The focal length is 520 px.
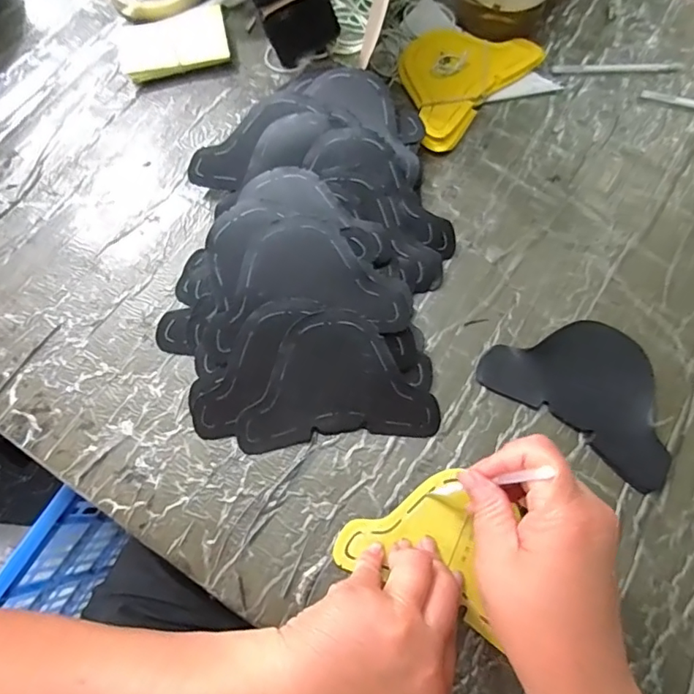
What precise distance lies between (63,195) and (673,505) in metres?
0.504

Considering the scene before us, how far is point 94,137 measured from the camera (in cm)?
44.2

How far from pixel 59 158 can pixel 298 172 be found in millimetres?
211

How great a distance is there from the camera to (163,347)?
378 millimetres

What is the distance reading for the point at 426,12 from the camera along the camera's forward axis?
46.3cm

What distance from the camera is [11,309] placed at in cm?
38.9

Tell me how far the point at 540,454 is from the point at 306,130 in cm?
28.4

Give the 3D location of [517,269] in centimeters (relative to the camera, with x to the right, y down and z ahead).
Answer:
(13.0, -5.9, 39.3)

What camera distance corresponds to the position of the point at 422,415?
35.4cm

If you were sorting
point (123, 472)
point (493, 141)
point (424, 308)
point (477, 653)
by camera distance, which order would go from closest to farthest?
point (477, 653)
point (123, 472)
point (424, 308)
point (493, 141)

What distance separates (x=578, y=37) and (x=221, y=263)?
38.3 cm

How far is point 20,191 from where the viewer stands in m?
0.426

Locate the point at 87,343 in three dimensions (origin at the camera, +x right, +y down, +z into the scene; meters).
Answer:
(-0.190, -0.003, 0.383)

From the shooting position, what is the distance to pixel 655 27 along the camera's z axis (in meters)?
0.459

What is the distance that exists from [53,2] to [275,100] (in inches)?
11.00

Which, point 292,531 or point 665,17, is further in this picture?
point 665,17

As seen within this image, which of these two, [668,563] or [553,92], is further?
[553,92]

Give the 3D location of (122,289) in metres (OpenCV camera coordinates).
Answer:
(-0.170, -0.043, 0.396)

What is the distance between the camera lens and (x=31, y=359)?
0.377m

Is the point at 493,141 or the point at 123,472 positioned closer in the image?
the point at 123,472

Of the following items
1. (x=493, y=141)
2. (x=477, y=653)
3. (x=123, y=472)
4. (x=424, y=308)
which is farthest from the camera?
(x=493, y=141)

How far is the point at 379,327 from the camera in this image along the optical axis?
349 millimetres

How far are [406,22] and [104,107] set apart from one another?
0.278m
